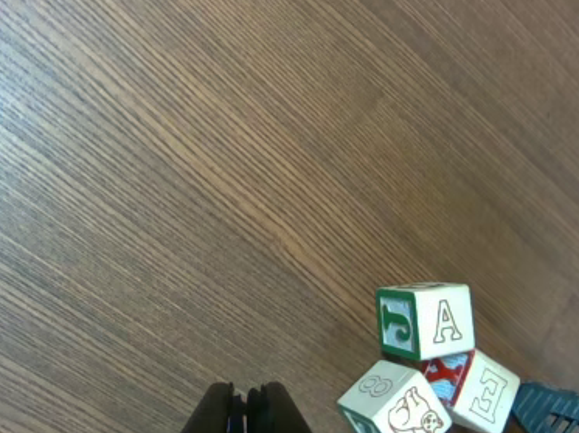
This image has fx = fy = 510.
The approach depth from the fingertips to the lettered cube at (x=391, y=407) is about 8.2 cm.
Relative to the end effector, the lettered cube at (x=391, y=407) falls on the right.
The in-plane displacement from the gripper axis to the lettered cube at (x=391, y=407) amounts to 5.8 cm right and 8.3 cm down.
